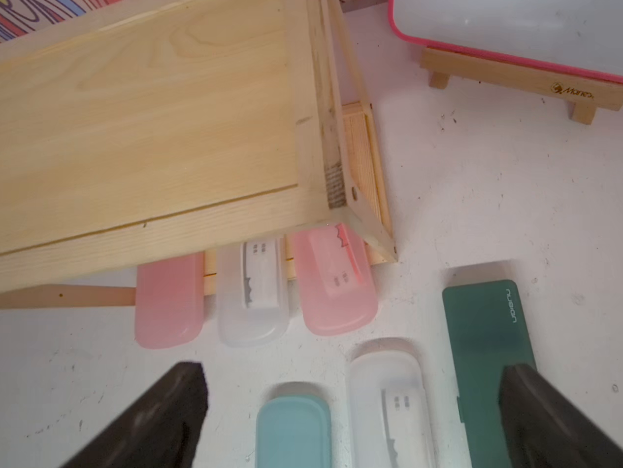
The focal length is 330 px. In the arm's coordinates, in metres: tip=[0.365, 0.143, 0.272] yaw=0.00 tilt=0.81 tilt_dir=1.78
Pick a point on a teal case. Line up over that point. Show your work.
Teal case: pixel (293, 421)
Spot straight below the gripper: (413, 334)
Error right in the image ≈ -0.120 m
Error up in the image ≈ -0.076 m
Image right, in the arm's axes = (cos(yaw), sin(yaw)) = (cos(0.00), sin(0.00)) = (1.000, 0.000)
Image up, in the arm's axes = (-sin(yaw), cos(yaw)) = (0.000, 1.000)
Move = error right * image right + error up * image up = -0.120 * (1.000, 0.000) + (-0.076) * (0.000, 1.000) = (-0.120, -0.076) m
Goal = tip + move = (0.365, 0.143) + (-0.120, -0.076) = (0.245, 0.067) m
Length of the move = sqrt((-0.120)^2 + (-0.076)^2) = 0.142 m
Lined up already (within 0.02 m)? 0.142 >= 0.02, so no
